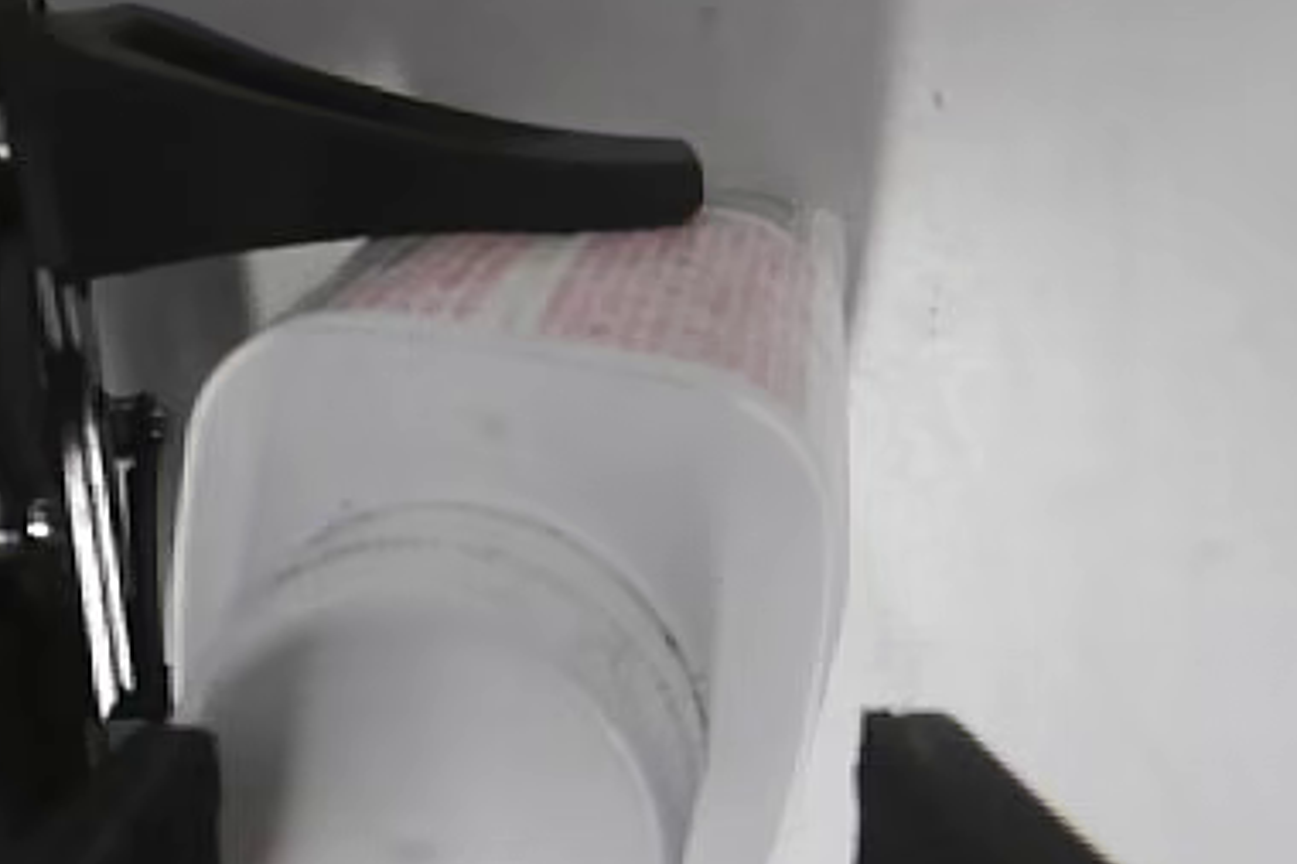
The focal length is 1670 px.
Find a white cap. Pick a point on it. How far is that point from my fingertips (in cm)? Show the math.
Where the fingertips would meet: at (537, 842), depth ≈ 12.1 cm
White cap: at (452, 708), depth ≈ 10.9 cm
Ahead = object depth − fingertip depth = 10.9 − 12.1 = -1.2 cm
Right of the fingertips ≈ -0.5 cm
Down from the fingertips ≈ -1.1 cm
Distance = √(ahead² + right² + down²) = √((-1.2)² + (-0.5)² + (-1.1)²) = 1.7 cm
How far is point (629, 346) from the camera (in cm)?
13.1
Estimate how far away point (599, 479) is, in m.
0.12
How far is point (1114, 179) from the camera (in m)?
0.20
